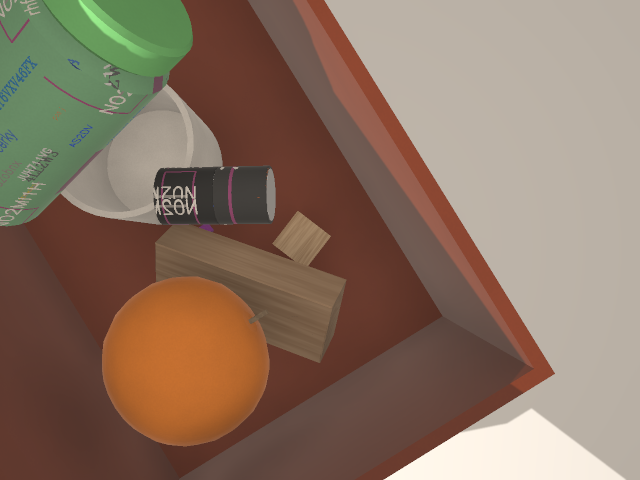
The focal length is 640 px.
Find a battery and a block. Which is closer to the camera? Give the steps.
Battery: pixel (215, 195), depth ≈ 27.4 cm
Block: pixel (260, 285), depth ≈ 33.1 cm
Depths: 27.4 < 33.1
Answer: battery
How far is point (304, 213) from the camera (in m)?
0.39
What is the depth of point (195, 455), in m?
0.39
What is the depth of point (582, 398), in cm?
39.3
